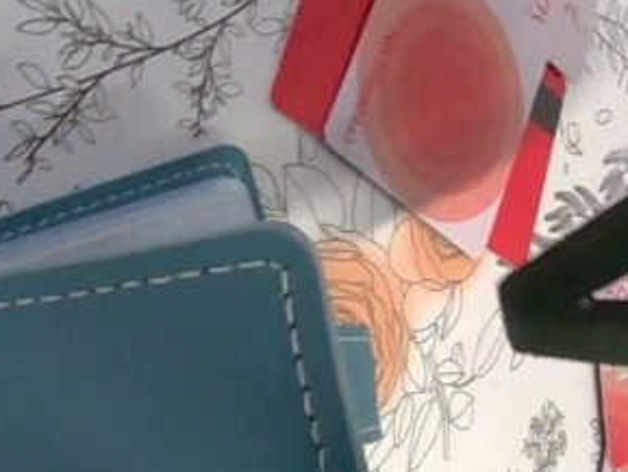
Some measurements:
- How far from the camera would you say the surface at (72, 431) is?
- The depth is 98 mm.
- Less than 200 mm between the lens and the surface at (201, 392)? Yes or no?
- yes
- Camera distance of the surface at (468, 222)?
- The depth is 212 mm.
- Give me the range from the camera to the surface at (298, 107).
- Close to 182 mm.
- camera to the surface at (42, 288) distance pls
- The depth is 95 mm.
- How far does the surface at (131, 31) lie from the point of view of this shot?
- It's roughly 159 mm from the lens.
